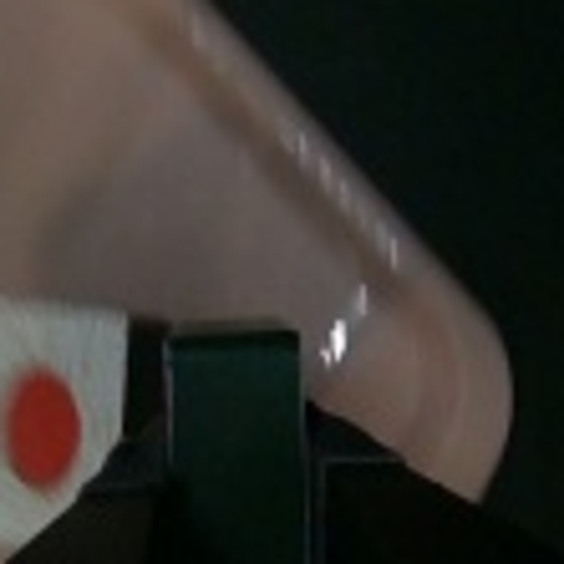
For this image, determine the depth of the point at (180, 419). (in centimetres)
Around 11.1 cm

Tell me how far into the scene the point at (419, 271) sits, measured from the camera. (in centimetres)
Around 19.1 cm

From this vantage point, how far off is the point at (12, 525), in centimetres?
Around 18.5 cm

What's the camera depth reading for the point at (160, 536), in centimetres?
Around 10.8 cm

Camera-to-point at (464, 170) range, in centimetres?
Around 19.6 cm

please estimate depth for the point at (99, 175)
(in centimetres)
Around 18.5 cm

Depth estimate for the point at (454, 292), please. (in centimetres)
Around 19.4 cm

